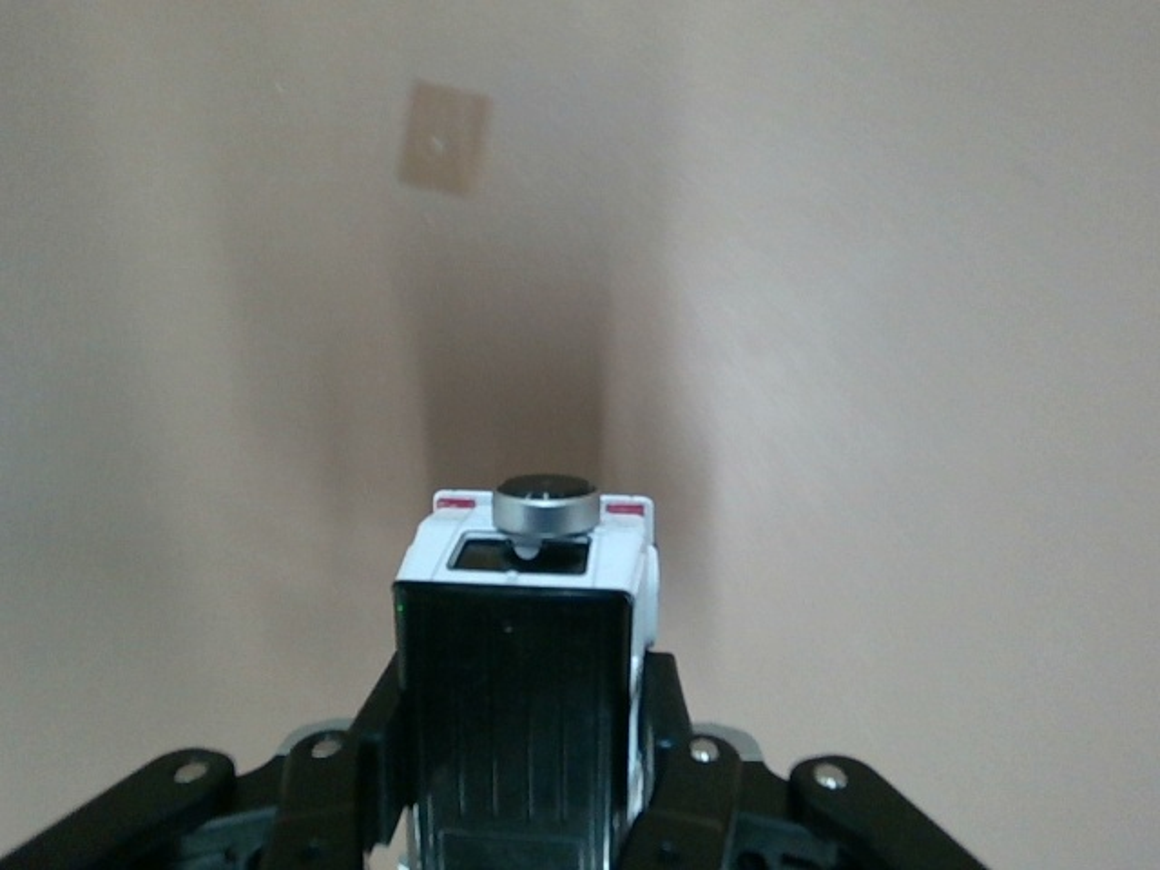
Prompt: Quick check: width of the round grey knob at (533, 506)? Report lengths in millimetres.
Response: 21

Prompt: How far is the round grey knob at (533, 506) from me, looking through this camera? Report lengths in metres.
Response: 0.135

